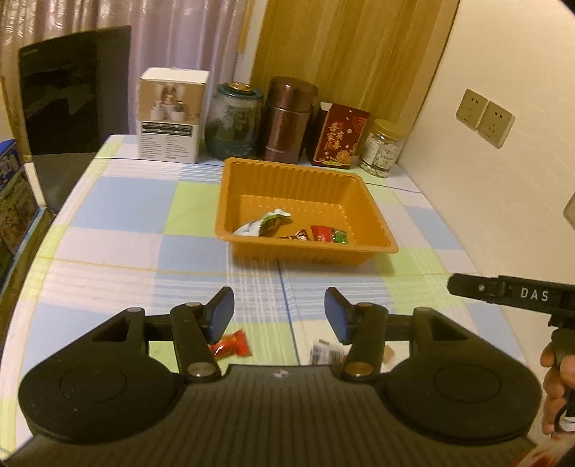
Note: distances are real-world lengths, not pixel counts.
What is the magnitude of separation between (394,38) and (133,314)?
2.507 ft

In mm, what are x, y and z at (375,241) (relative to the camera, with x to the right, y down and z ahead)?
(159, 24, 431)

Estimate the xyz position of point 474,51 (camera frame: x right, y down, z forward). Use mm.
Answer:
(506, -459, 444)

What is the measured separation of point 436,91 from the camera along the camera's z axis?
60.9cm

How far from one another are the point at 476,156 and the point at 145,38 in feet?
4.958

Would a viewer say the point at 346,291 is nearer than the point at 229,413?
No

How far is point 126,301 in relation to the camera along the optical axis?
11.55 inches

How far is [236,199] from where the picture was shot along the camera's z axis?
19.24 inches

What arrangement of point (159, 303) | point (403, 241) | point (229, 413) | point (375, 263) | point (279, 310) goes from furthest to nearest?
point (403, 241) > point (375, 263) > point (279, 310) > point (159, 303) > point (229, 413)

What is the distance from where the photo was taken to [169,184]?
48.3cm

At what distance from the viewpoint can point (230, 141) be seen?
1.801 feet

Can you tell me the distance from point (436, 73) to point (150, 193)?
814 mm

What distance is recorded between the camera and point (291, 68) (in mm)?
561

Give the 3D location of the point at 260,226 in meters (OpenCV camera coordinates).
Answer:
(-0.030, -0.002, 0.399)

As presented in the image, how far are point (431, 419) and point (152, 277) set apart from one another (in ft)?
1.179

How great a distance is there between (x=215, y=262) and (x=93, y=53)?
0.644 m

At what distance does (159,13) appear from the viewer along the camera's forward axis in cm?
93.2

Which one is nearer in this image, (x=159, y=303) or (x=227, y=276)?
(x=159, y=303)

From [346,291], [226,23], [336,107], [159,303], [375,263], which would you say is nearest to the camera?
[159,303]

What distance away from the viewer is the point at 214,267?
14.63 inches

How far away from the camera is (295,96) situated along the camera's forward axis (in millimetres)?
523

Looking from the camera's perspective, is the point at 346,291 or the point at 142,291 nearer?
the point at 142,291

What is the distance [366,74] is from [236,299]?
2.031ft
